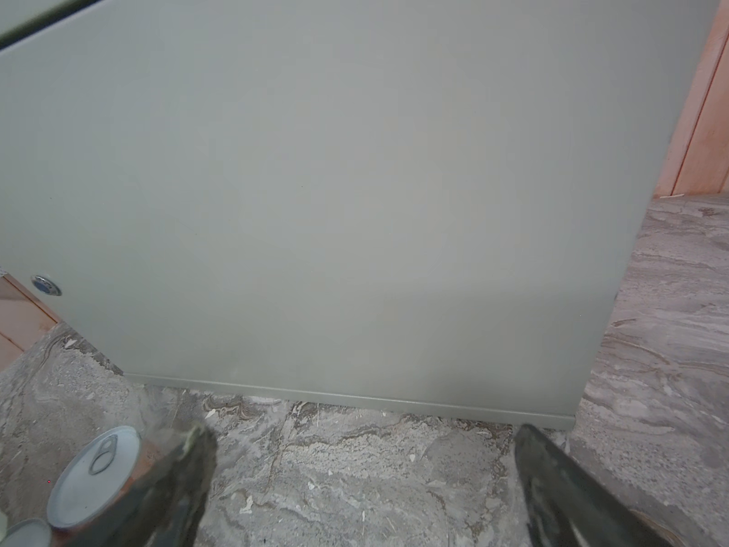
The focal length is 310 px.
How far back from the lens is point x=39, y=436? 399 millimetres
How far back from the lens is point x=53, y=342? 551 millimetres
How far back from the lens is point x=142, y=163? 183 millimetres
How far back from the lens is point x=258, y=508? 275 millimetres
